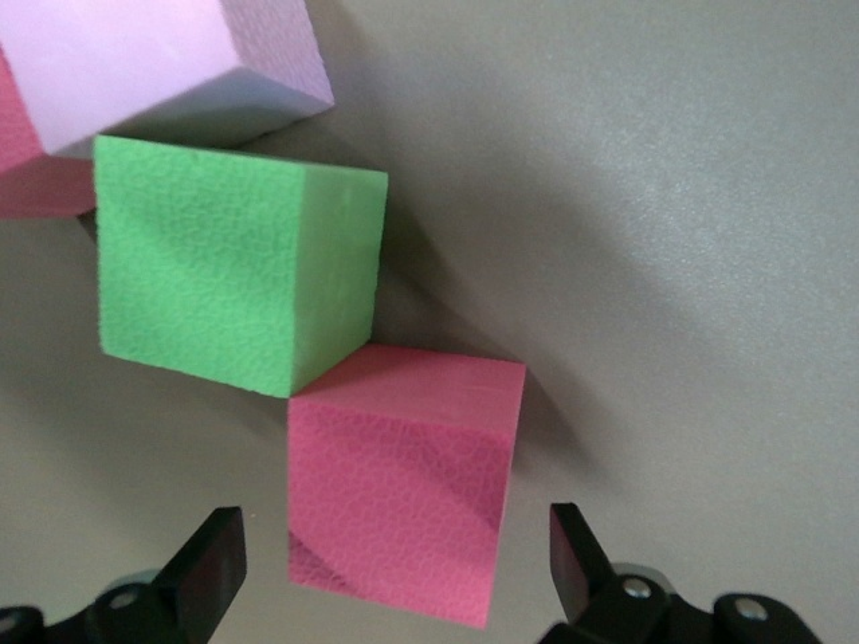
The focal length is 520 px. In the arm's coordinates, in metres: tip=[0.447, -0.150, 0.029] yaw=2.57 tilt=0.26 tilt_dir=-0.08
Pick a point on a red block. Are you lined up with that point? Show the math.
Red block: at (403, 483)
Going straight down, the gripper lands at: (398, 513)
Gap right in the picture ≈ 0.009 m
Gap up in the picture ≈ 0.026 m
Picture right, in the arm's axes = (cos(yaw), sin(yaw)) = (cos(2.57), sin(2.57)) = (-0.841, 0.541)
Picture up, in the arm's axes = (-sin(yaw), cos(yaw)) = (-0.541, -0.841)
Move = gap right × picture right + gap up × picture up = 0.009 × (-0.841, 0.541) + 0.026 × (-0.541, -0.841) = (-0.022, -0.017) m
New position = tip + move = (0.447, -0.150) + (-0.022, -0.017) = (0.425, -0.167) m
Length of the move = √((-0.022)² + (-0.017)²) = 0.028 m
Lined up (within 0.02 m)? 0.028 ≥ 0.02, so no
